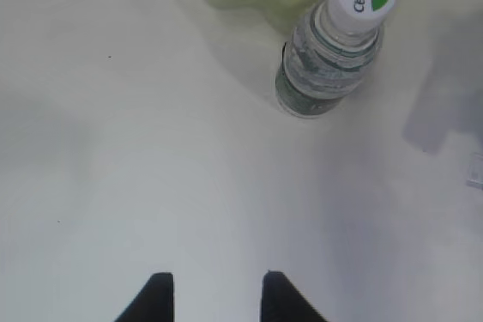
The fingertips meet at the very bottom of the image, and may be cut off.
What's the along-axis gap between the gripper tips and the bottle at 331,51? -> 165 mm
How far do I need to slide sideways to line up with the bottle at 331,51? -> 69 mm to the right
Give the vertical distance between the gripper's pointing direction and the bottle at 331,51 in the hand-mounted camera view. -> 64 mm up
